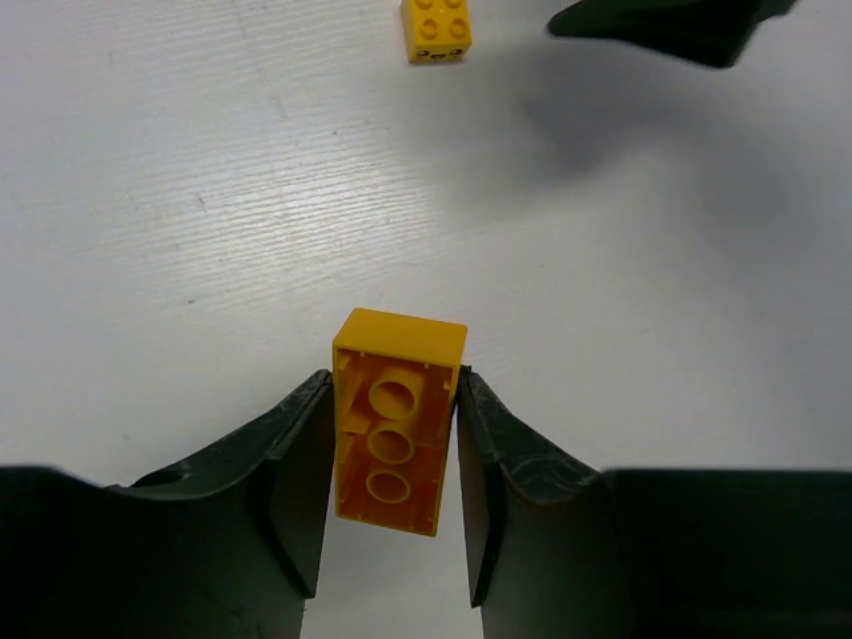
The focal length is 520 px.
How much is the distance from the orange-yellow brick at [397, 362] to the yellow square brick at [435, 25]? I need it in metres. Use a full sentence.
The direct distance between the orange-yellow brick at [397, 362] and the yellow square brick at [435, 25] works out to 0.219 metres.
